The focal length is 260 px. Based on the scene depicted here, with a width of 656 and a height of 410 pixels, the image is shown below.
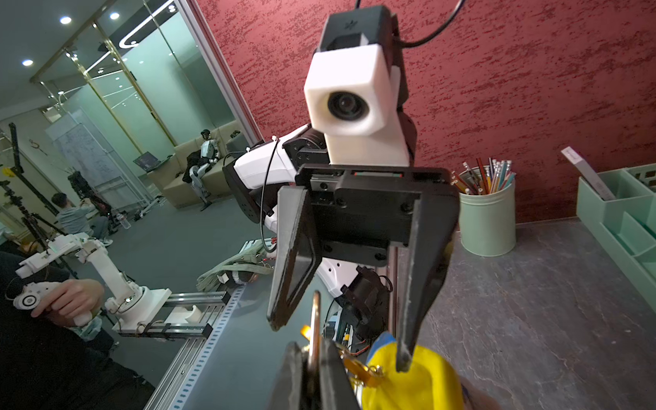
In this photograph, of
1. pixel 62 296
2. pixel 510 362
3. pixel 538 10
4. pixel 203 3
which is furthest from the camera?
pixel 62 296

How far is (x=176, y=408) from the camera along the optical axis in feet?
1.868

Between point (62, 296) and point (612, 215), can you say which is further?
point (62, 296)

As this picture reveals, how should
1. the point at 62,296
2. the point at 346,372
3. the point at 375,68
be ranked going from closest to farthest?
the point at 346,372 → the point at 375,68 → the point at 62,296

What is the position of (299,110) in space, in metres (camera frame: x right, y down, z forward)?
(-0.074, -0.221, 0.657)

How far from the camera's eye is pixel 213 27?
0.589 metres

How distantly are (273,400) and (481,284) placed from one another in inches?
23.59

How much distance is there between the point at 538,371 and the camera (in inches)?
16.55

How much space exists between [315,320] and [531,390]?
1.570ft

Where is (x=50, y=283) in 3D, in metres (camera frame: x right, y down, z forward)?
(-0.736, 0.195, 0.630)

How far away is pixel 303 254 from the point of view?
18.3cm

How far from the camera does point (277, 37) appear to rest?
57.6 cm

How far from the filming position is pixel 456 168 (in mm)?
654

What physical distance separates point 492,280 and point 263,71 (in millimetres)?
663

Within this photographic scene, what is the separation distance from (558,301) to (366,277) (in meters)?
0.331

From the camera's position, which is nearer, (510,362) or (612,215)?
(510,362)

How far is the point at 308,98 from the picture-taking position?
132 mm

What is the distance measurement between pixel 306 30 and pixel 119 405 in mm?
1062

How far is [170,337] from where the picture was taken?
764 millimetres

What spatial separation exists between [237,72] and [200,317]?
26.44 inches

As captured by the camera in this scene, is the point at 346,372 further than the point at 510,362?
No

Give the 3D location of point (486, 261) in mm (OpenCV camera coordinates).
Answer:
(342, 115, 597)

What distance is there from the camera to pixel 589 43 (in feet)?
1.597
